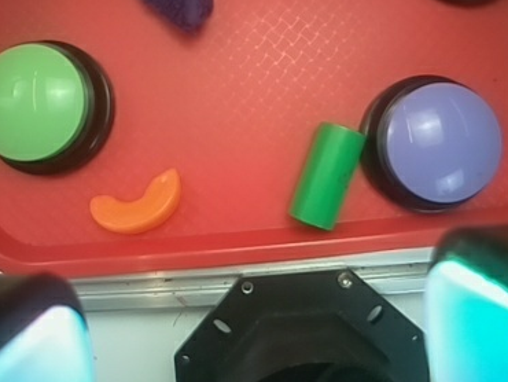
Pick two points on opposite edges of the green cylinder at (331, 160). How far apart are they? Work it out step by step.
Actual span ≈ 6.2 cm
Opposite edges: (308, 224), (345, 126)
Span in pixels = √((345 − 308)² + (224 − 126)²) = 105 px
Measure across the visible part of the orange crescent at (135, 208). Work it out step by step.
Actual span ≈ 5.6 cm
Opposite edges: (96, 222), (180, 192)
Span in pixels = √((180 − 96)² + (222 − 192)²) = 89 px
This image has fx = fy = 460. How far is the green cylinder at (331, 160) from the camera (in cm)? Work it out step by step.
Depth = focal length × actual span / span in pixels = 460 × 6.2 / 105 = 27.2 cm
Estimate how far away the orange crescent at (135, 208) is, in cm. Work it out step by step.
Depth = focal length × actual span / span in pixels = 460 × 5.6 / 89 = 28.9 cm
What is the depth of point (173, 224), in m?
0.291
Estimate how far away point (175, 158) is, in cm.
29.6
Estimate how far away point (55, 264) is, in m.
0.275
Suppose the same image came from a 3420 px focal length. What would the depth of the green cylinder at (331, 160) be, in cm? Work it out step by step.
Depth = focal length × actual span / span in pixels = 3420 × 6.2 / 105 = 201.9 cm
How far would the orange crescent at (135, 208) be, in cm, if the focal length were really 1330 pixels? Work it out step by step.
Depth = focal length × actual span / span in pixels = 1330 × 5.6 / 89 = 83.7 cm
